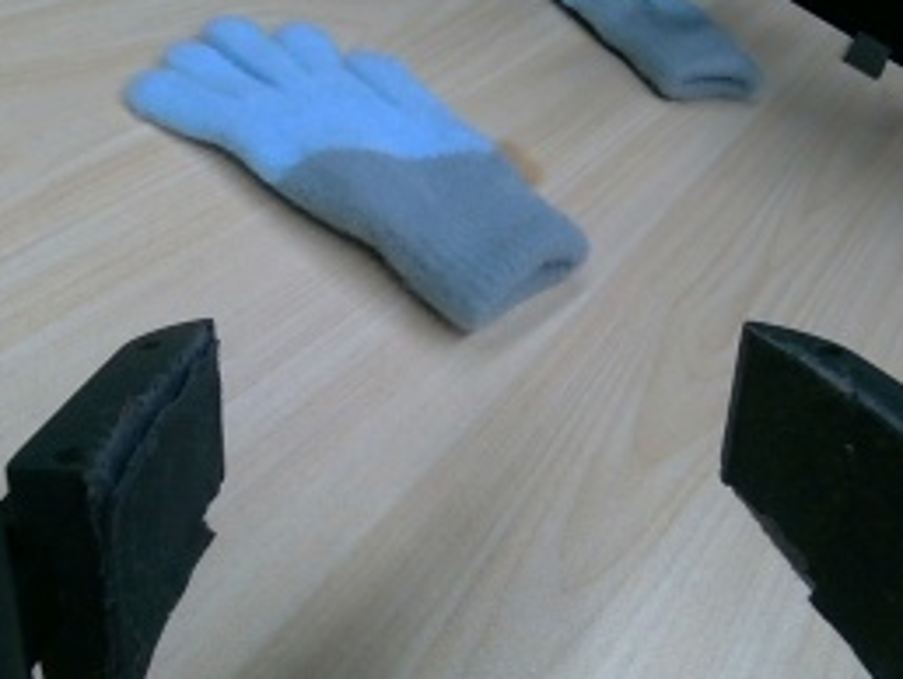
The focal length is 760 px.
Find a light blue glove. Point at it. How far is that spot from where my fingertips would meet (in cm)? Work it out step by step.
Where the fingertips would meet: at (474, 372), depth ≈ 11.4 cm
Light blue glove: at (320, 113), depth ≈ 22.1 cm
Forward = object depth - fingertip depth = 22.1 - 11.4 = 10.7 cm
Right of the fingertips ≈ -3.6 cm
Down from the fingertips ≈ -6.8 cm
Total distance = √(forward² + right² + down²) = √(10.7² + (-3.6)² + (-6.8)²) = 13.2 cm
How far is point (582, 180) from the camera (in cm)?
25.7
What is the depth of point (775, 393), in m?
0.09
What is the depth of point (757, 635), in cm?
16.6
